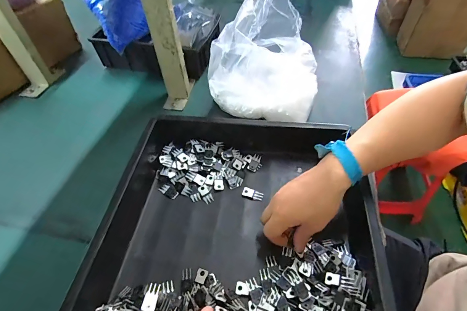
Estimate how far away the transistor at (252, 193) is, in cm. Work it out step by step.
Edge pixels: (242, 191), (263, 197)
Actual size ≈ 3.7 cm
Size in pixels = √((263 − 242)² + (197 − 191)²) = 22 px
Focal length ≈ 280 px
Depth = focal length × actual size ÷ size in pixels = 280 × 3.7 ÷ 22 = 47.1 cm
